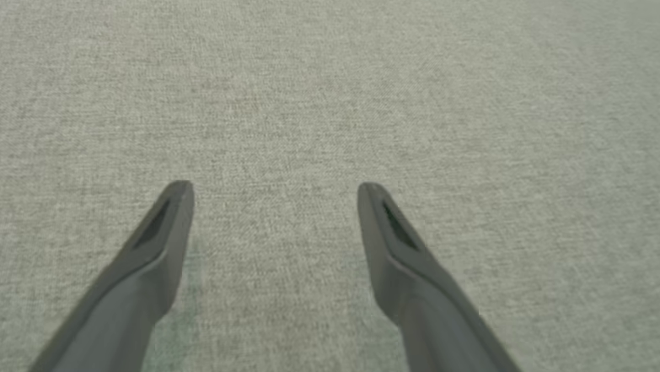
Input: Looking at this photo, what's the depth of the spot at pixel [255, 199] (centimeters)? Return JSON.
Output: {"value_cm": 12.7}
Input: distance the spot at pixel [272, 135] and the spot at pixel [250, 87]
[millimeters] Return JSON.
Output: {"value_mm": 29}
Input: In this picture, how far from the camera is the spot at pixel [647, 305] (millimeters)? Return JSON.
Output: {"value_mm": 139}
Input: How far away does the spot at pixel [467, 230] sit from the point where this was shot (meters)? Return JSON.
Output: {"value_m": 0.139}
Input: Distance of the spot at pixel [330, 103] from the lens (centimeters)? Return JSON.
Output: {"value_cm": 16.6}
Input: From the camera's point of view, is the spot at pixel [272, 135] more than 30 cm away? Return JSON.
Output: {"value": false}
